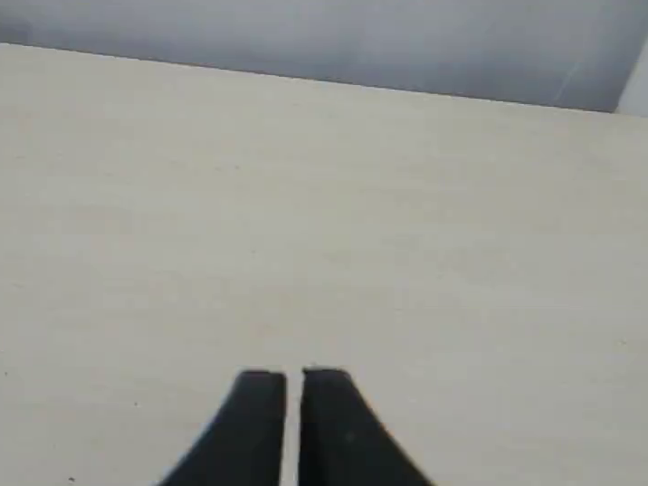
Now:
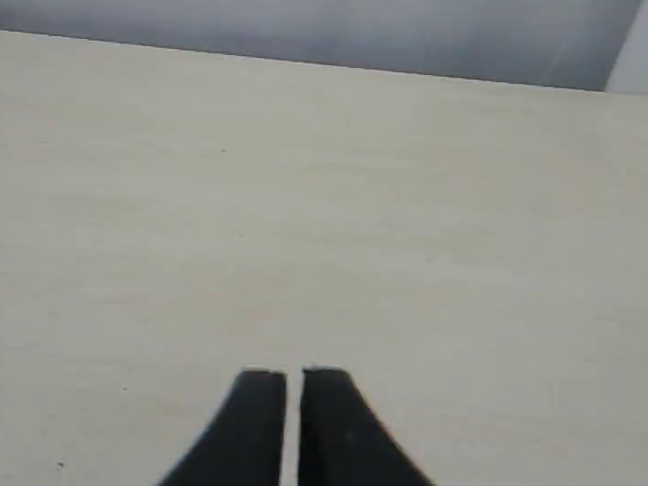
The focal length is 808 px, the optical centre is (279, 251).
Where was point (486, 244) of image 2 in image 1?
[496, 264]
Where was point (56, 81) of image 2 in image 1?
[68, 94]
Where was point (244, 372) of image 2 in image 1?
on the gripper
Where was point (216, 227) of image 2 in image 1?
[226, 242]
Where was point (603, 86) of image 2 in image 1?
[614, 107]
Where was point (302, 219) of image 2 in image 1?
[312, 235]
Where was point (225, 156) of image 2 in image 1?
[235, 171]
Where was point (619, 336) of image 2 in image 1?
[631, 358]
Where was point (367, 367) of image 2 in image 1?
[373, 380]
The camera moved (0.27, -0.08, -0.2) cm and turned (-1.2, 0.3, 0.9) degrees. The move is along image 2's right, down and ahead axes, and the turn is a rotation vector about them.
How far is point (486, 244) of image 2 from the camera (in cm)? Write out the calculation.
Match in image 1: (496, 264)
Lens distortion: small
Without the rotation = (496, 264) rotated by (1.2, -0.3, -0.9) degrees = (491, 244)
Disparity in x = 491 − 486 = 5 px, too small to triangulate
Depth by eye ≈ 48.1 cm
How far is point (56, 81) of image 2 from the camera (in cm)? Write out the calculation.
Match in image 1: (68, 94)
Lens distortion: small
Without the rotation = (68, 94) rotated by (1.2, -0.3, -0.9) degrees = (60, 80)
Disparity in x = 60 − 56 = 4 px, too small to triangulate
Depth by eye ≈ 60.1 cm
